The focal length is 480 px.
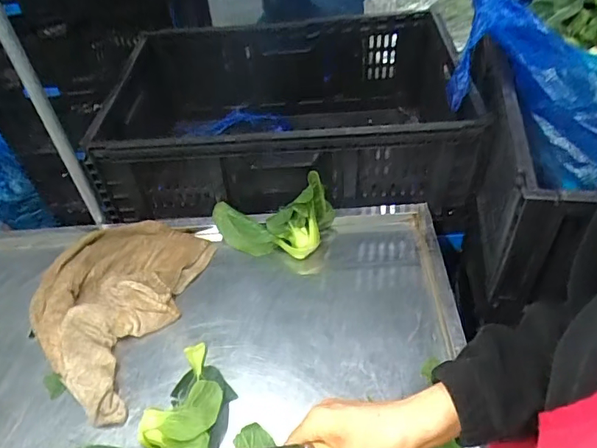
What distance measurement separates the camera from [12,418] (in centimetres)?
58.3

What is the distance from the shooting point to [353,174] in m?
0.766

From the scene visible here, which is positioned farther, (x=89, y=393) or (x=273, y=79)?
(x=273, y=79)

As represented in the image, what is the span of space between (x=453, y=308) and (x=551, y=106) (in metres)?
0.280

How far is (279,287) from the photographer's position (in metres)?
0.687

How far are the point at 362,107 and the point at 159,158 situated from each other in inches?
21.53

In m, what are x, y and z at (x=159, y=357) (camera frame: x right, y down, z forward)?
(-0.185, 0.177, 0.626)

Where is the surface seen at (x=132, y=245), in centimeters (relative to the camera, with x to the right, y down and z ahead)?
(-26.5, 3.5, 74.9)

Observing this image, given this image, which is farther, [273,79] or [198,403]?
[273,79]

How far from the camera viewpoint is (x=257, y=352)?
62.4 centimetres

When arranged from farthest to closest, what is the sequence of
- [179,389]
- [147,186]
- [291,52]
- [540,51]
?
[291,52]
[147,186]
[540,51]
[179,389]

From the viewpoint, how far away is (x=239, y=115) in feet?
3.440

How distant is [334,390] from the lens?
0.590 metres

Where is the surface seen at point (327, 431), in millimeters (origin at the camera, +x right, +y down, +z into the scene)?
(26, 184, 423)

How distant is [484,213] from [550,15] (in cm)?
33.9

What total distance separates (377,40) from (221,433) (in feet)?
2.725

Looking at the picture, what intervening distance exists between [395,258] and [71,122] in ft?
3.228

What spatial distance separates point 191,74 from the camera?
1.049 m

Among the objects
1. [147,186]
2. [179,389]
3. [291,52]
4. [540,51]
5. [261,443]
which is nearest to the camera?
[261,443]

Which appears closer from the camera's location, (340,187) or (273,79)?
(340,187)

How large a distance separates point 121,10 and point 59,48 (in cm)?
17.5

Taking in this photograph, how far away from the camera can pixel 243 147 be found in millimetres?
694

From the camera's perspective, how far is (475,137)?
702 mm
